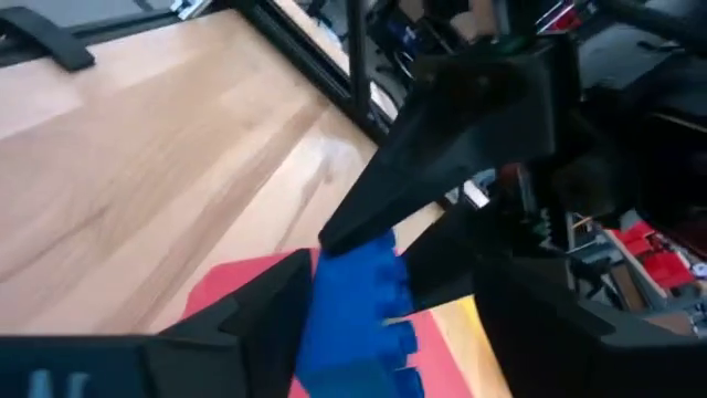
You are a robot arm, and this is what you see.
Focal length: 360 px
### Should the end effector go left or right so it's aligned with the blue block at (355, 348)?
left

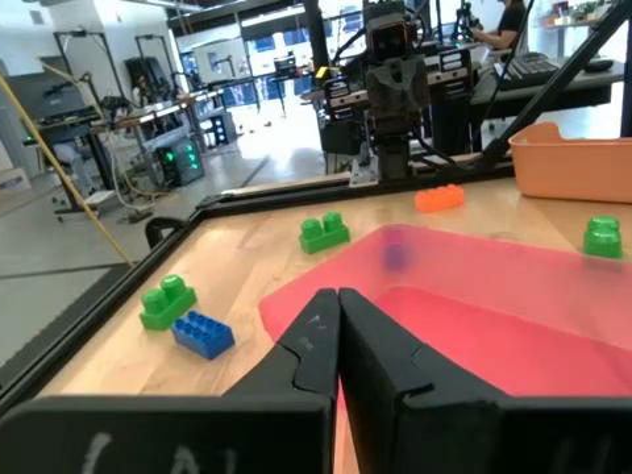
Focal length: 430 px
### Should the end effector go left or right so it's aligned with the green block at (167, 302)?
left

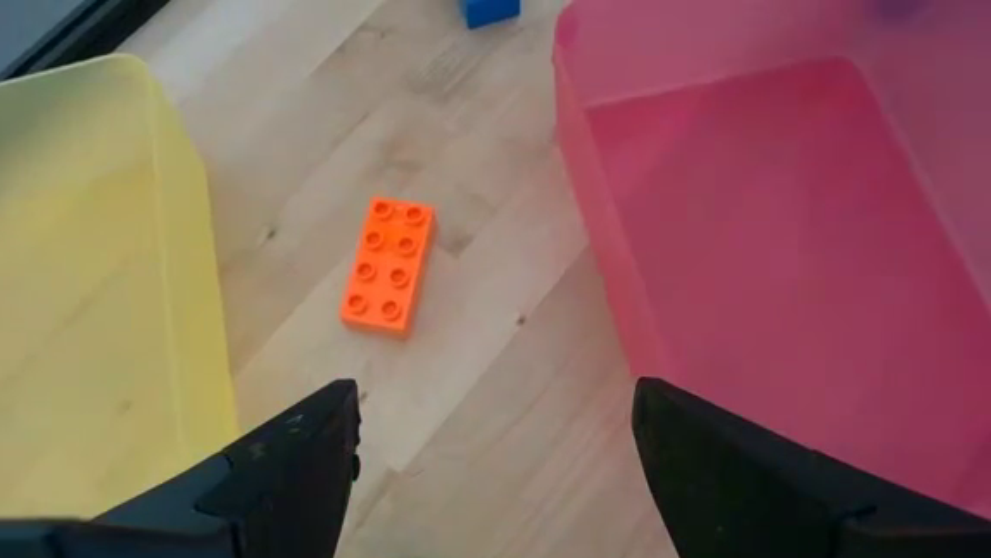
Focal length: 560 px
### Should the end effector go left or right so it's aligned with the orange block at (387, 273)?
left

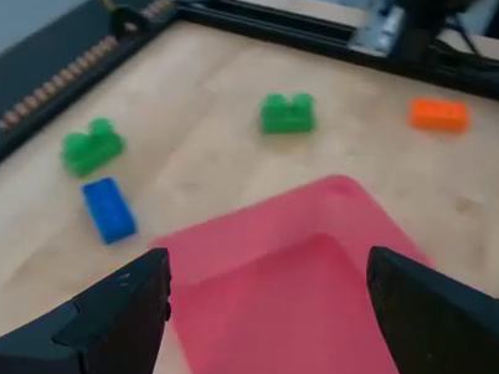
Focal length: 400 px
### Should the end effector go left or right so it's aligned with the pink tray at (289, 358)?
right

